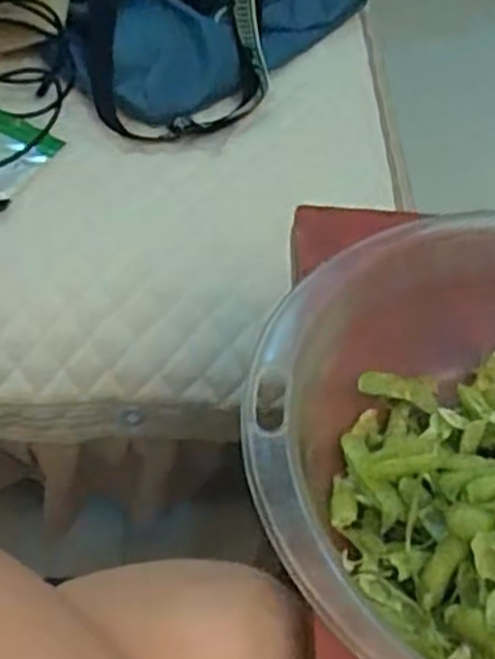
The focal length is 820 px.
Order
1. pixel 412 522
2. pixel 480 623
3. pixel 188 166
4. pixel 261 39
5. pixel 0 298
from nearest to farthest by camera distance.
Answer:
1. pixel 480 623
2. pixel 412 522
3. pixel 0 298
4. pixel 188 166
5. pixel 261 39

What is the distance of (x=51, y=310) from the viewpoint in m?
0.73

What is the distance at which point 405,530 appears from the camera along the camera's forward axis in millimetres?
365

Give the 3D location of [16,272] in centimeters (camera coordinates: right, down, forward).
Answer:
(-20.8, -5.1, 72.9)

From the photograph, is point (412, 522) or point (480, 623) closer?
point (480, 623)

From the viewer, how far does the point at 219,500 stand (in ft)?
2.77

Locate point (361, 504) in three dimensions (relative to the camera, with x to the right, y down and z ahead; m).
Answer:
(0.052, 0.079, 0.383)

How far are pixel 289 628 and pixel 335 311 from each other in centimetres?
14.5

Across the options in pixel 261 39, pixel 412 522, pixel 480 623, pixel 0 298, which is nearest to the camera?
pixel 480 623

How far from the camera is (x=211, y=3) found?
0.89 meters

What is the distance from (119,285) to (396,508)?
43.5cm

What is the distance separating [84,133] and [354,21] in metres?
0.37

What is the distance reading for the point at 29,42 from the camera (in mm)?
800

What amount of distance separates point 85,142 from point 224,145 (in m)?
0.14

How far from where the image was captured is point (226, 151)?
822 millimetres

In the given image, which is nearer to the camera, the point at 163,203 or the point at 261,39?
the point at 163,203

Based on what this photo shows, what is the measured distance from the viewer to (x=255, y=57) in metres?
0.87

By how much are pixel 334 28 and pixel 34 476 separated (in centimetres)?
61.0

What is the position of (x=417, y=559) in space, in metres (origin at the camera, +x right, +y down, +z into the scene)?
(0.071, 0.095, 0.354)

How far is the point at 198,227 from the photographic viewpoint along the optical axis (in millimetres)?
778

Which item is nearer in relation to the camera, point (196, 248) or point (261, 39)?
point (196, 248)

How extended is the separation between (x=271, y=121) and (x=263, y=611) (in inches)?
22.94

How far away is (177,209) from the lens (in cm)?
78.9
